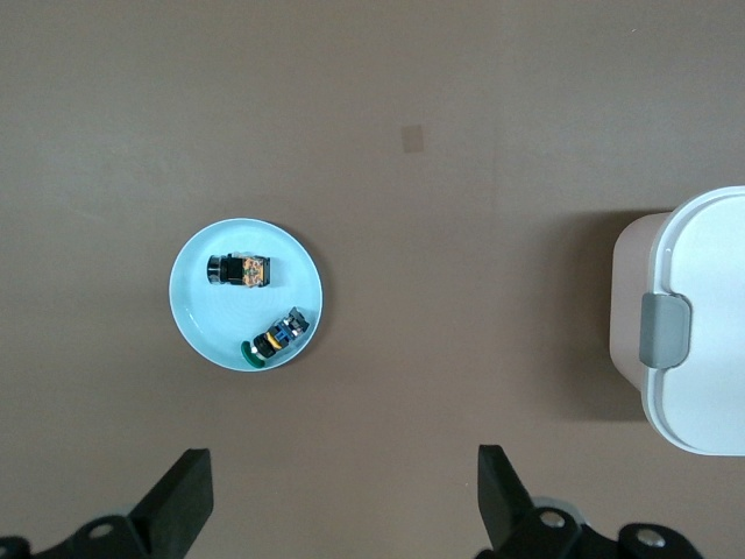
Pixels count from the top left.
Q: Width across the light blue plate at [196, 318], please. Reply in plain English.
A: About 18.9 centimetres.
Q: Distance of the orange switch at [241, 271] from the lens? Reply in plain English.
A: The orange switch at [241, 271] sits about 52.2 centimetres away.
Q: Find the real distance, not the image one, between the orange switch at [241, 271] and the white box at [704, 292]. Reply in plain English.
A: 45.6 centimetres
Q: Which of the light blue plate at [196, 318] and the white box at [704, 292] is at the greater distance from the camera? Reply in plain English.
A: It would be the light blue plate.
